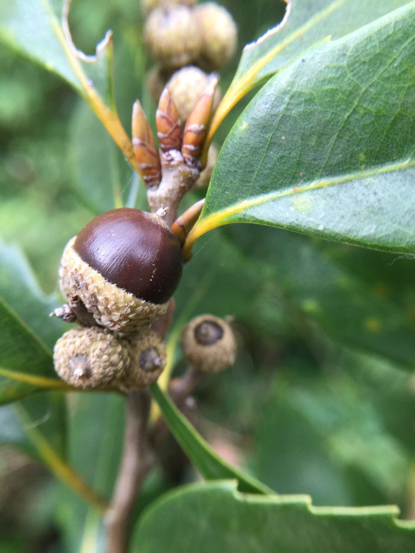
Depth-wise, of the acorn cap at <104, 295> and the brown twig at <179, 398>, the nearer is the acorn cap.
The estimated depth of the fuzzy stem at <141, 401> from the camera is 10 centimeters.
The green leaf at <202, 447> sits 9 centimeters from the camera.
Given the surface at <314, 111> and the surface at <308, 249>, the farther one from the lens is the surface at <308, 249>.
The depth of the surface at <368, 73> is 7 centimeters.
The distance from the camera to the pointed reddish bud at <198, 125> is 9 centimeters.
In camera coordinates, the surface at <403, 215> has a depth of 7 centimeters.
